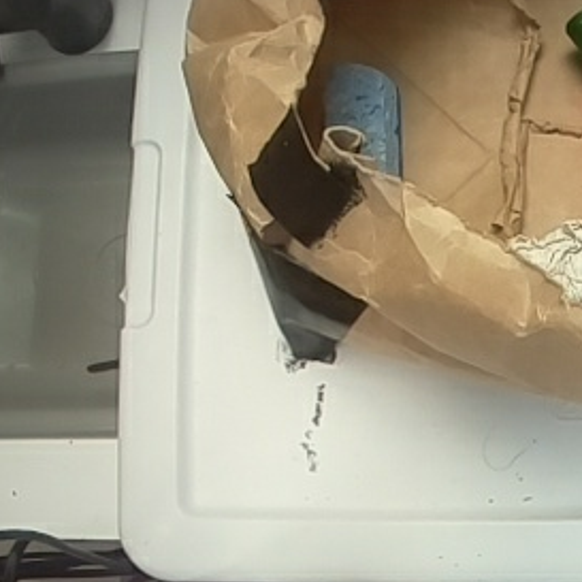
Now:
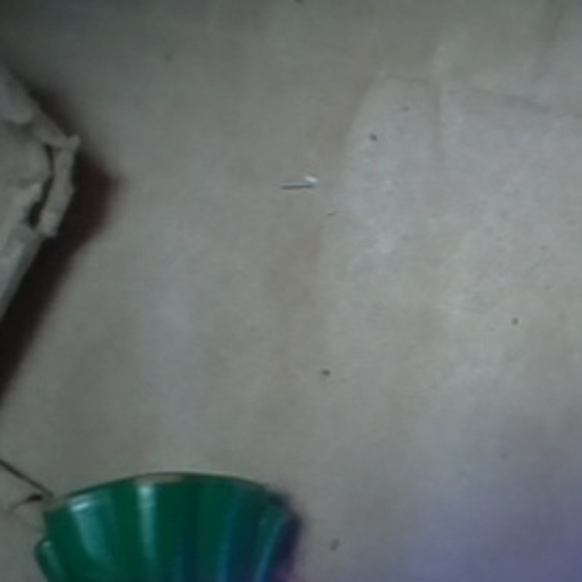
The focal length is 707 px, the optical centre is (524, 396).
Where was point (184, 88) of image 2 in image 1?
[554, 12]
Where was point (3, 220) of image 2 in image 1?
[514, 56]
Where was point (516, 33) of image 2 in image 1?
out of view
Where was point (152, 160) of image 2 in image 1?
[551, 33]
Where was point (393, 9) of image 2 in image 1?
out of view
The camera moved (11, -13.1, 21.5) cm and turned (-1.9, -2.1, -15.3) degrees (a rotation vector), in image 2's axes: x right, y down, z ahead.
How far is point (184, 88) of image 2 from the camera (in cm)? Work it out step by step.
Same point in image 1: (554, 12)
Lens distortion: too large to triangulate
Depth ≈ 8.2 cm
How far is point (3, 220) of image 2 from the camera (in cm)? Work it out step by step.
Same point in image 1: (514, 56)
Lens distortion: too large to triangulate
Depth ≈ 8.1 cm
